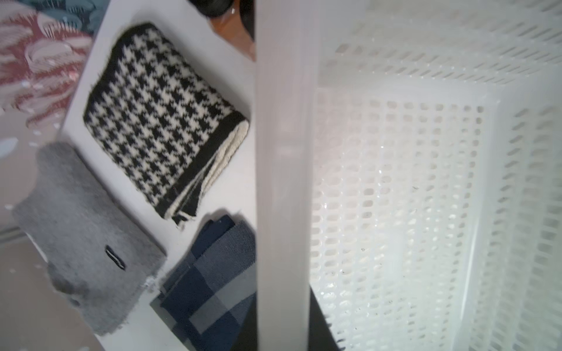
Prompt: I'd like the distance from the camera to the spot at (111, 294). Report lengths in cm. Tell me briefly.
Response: Somewhere near 34 centimeters.

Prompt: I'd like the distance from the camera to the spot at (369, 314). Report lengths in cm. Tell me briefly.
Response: Somewhere near 19 centimeters.

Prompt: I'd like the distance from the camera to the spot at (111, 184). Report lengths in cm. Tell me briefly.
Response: Somewhere near 36 centimeters.

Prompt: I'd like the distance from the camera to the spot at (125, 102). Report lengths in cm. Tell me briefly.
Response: Somewhere near 26 centimeters.

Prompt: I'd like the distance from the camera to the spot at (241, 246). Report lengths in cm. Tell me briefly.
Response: Somewhere near 27 centimeters.

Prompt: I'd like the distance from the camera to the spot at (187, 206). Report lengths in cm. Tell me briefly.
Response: Somewhere near 29 centimeters.

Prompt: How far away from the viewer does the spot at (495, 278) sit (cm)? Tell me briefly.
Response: It's 19 centimeters away.

